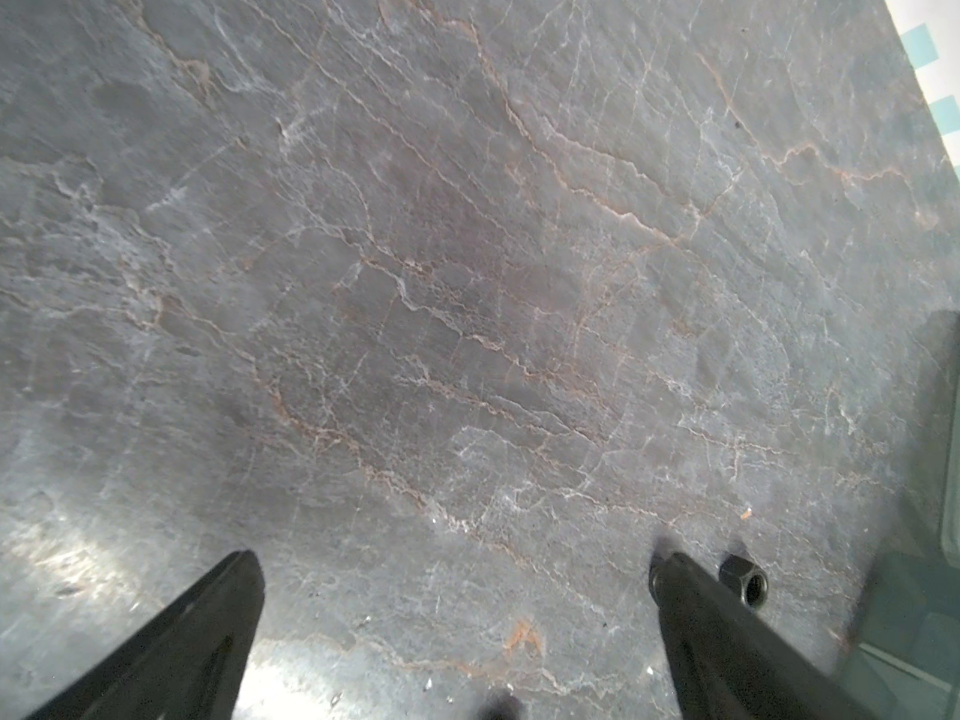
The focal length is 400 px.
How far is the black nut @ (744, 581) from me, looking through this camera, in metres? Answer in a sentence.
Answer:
The z-distance from the camera to the black nut @ (744, 581) is 0.195 m.
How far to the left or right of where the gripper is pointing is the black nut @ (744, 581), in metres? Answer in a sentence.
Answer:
In the left-right direction, the black nut @ (744, 581) is displaced from the claw by 0.142 m right.
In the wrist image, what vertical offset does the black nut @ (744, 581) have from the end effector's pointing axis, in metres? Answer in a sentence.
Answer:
Relative to where the jaws point in the wrist view, the black nut @ (744, 581) is 0.094 m down.
